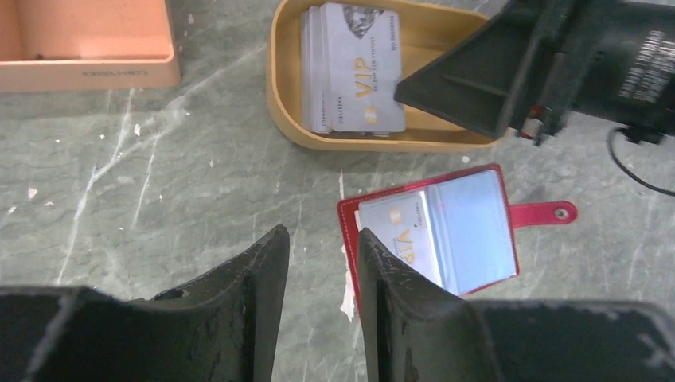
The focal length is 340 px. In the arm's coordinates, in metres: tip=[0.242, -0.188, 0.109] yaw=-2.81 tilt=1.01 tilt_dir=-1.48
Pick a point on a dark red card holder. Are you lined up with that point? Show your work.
Dark red card holder: pixel (552, 212)
Where the gripper would land, going straight down: (277, 227)
Error right in the image ~ 0.235 m
Error up in the image ~ 0.013 m
Image right, in the arm's axes = (cos(yaw), sin(yaw)) = (cos(-2.81), sin(-2.81)) = (-0.946, -0.326)
Image up, in the arm's axes = (-sin(yaw), cos(yaw)) = (0.326, -0.946)
Move = error right * image right + error up * image up = 0.235 * (-0.946, -0.326) + 0.013 * (0.326, -0.946) = (-0.218, -0.089) m
Target = tip + move = (0.242, -0.188) + (-0.218, -0.089) = (0.024, -0.277) m
Length of the move = sqrt((-0.218)**2 + (-0.089)**2) = 0.235 m
Lined up (within 0.02 m)? 0.235 >= 0.02, so no
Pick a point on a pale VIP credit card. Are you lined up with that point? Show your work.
Pale VIP credit card: pixel (395, 215)
Where the gripper would land, going straight down: (277, 227)
Error right in the image ~ 0.090 m
Error up in the image ~ 0.010 m
Image right, in the arm's axes = (cos(yaw), sin(yaw)) = (cos(-2.81), sin(-2.81)) = (-0.946, -0.326)
Image up, in the arm's axes = (-sin(yaw), cos(yaw)) = (0.326, -0.946)
Move = error right * image right + error up * image up = 0.090 * (-0.946, -0.326) + 0.010 * (0.326, -0.946) = (-0.082, -0.039) m
Target = tip + move = (0.242, -0.188) + (-0.082, -0.039) = (0.160, -0.227) m
Length of the move = sqrt((-0.082)**2 + (-0.039)**2) = 0.091 m
Lined up (within 0.02 m)? 0.091 >= 0.02, so no
